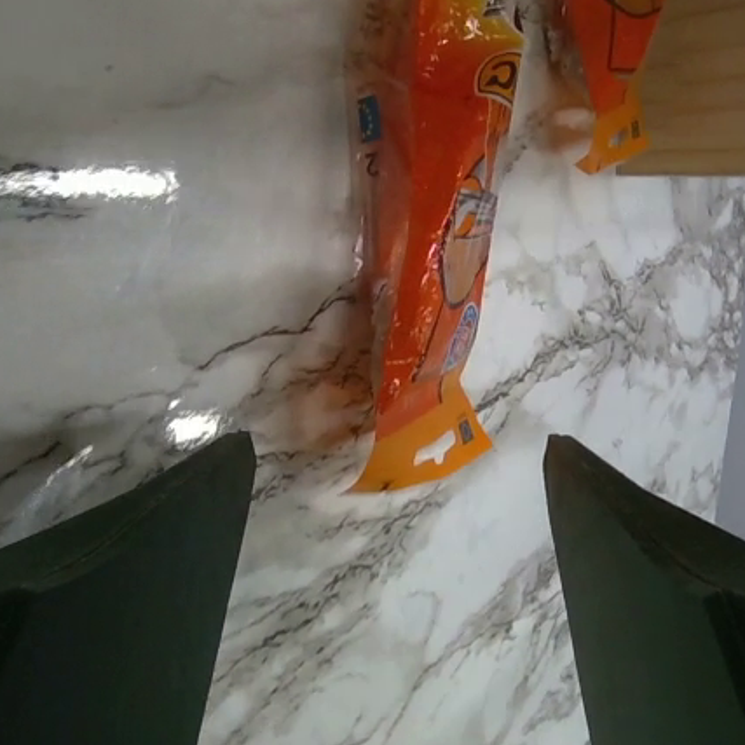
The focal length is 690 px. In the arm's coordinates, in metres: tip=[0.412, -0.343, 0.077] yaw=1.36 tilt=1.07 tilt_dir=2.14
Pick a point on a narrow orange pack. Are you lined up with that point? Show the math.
Narrow orange pack: at (435, 56)
Spot straight below the gripper: (238, 406)
Offset right in the picture ~ 0.043 m
Offset up in the picture ~ 0.091 m
Picture right, in the arm's axes = (cos(yaw), sin(yaw)) = (cos(1.36), sin(1.36)) = (0.209, 0.978)
Picture up, in the arm's axes = (-sin(yaw), cos(yaw)) = (-0.978, 0.209)
Move = offset right * picture right + offset up * picture up = 0.043 * (0.209, 0.978) + 0.091 * (-0.978, 0.209) = (-0.080, 0.061) m
Goal = tip + move = (0.412, -0.343) + (-0.080, 0.061) = (0.332, -0.282) m
Length of the move = sqrt((-0.080)**2 + 0.061**2) = 0.101 m
Lined up (within 0.02 m)? 0.101 >= 0.02, so no
